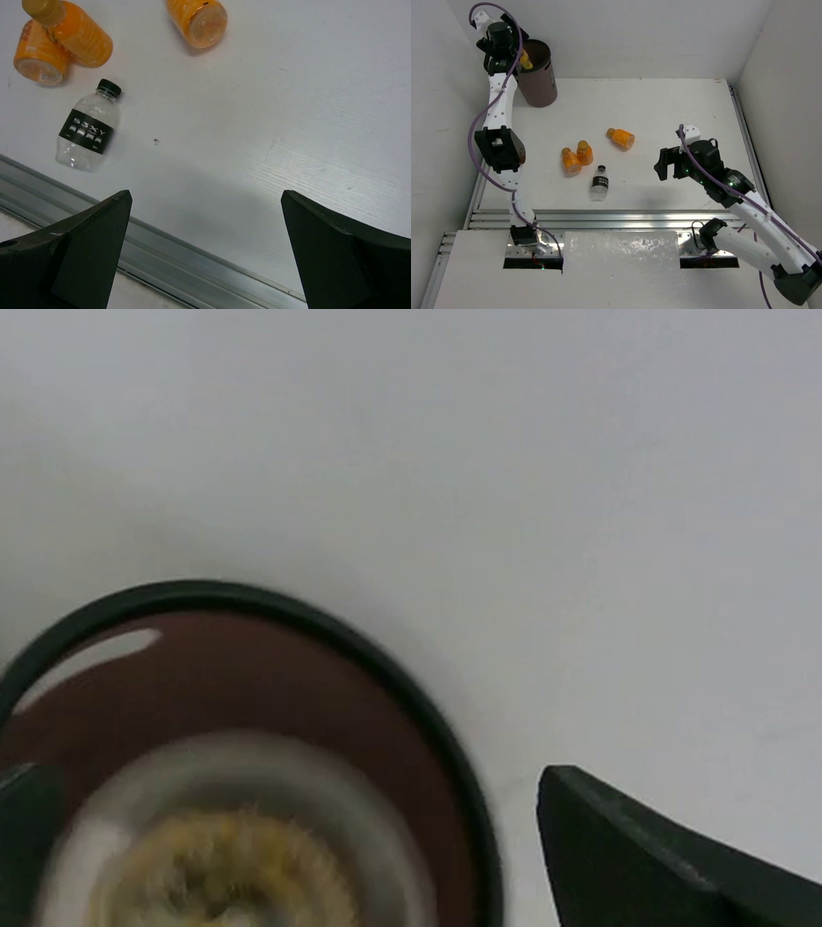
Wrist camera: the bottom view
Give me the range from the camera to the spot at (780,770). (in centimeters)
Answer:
approx. 33.5 cm
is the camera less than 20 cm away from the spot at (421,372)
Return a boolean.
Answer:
false
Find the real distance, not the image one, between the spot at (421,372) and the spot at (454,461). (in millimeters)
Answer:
approx. 34 mm
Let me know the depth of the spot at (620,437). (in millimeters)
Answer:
approx. 287 mm
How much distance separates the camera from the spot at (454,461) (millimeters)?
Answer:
approx. 310 mm
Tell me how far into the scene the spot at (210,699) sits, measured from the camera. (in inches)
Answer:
approx. 12.2 in
